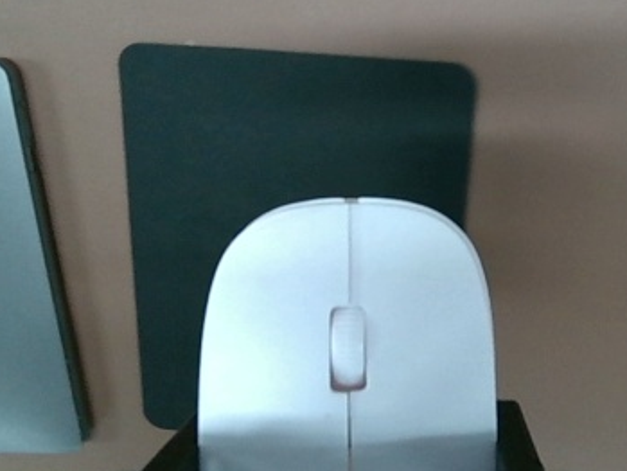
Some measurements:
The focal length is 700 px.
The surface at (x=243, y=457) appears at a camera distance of 5.6 in.
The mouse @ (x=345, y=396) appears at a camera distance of 5.5 in.
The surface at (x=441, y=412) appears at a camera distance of 5.5 in.
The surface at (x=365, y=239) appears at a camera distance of 5.5 in.
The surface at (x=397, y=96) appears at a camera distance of 12.0 in.
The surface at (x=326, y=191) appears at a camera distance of 12.9 in.
